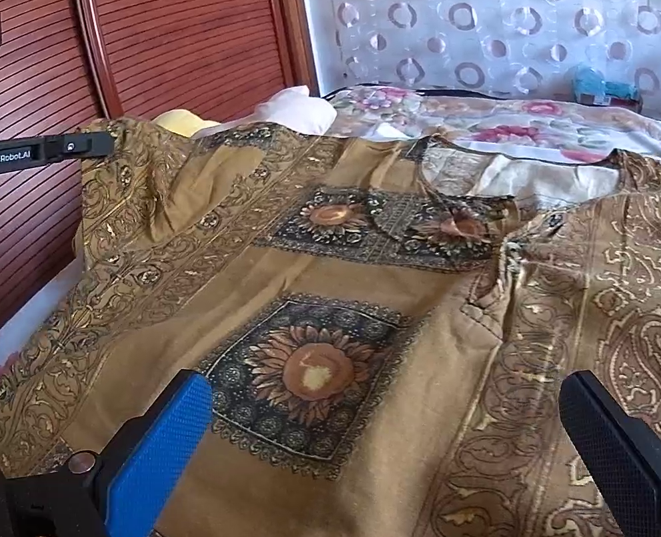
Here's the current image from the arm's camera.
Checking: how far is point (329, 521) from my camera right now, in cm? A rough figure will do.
12 centimetres.
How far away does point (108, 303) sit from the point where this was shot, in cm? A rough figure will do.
27 centimetres.
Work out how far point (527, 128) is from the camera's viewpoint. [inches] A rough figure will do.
40 inches.
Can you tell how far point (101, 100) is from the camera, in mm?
775 millimetres.
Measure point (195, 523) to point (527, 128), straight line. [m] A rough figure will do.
1.18 metres.
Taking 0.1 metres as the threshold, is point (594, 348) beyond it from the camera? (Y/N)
Y.
